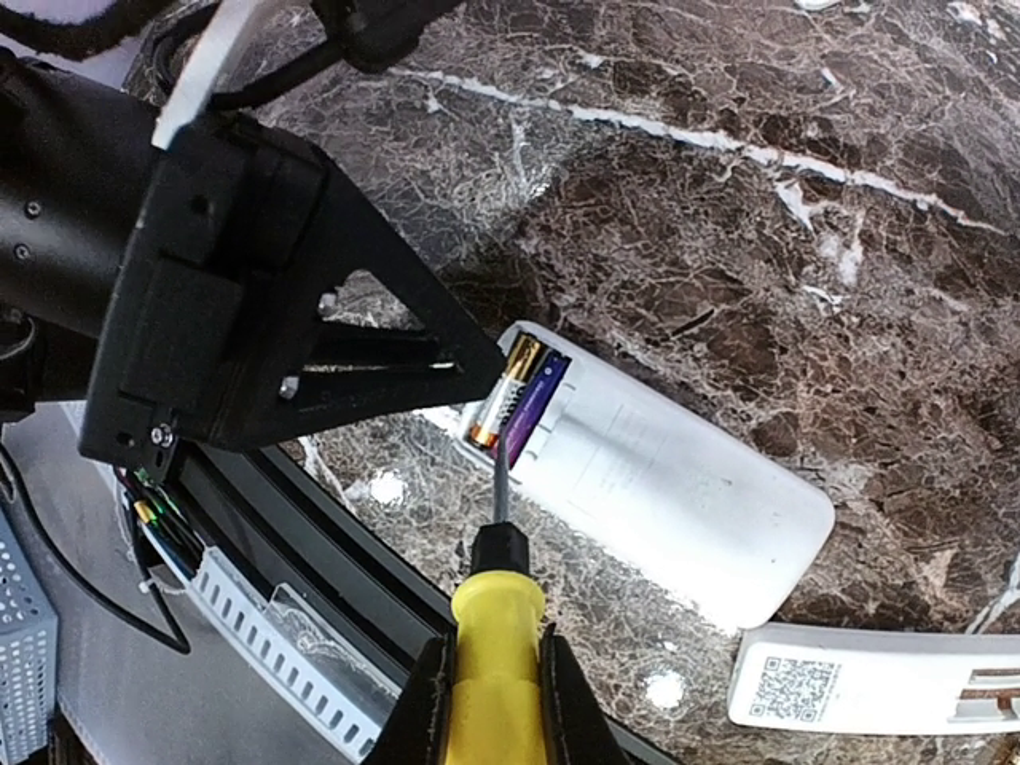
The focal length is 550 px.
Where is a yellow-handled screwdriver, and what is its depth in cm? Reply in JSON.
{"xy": [498, 604], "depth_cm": 9.5}
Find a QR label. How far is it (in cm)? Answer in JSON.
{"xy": [794, 686], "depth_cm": 14.7}
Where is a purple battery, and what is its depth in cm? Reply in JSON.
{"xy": [536, 397], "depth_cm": 18.7}
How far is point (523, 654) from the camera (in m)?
0.08
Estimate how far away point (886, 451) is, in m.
0.15
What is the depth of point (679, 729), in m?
0.18
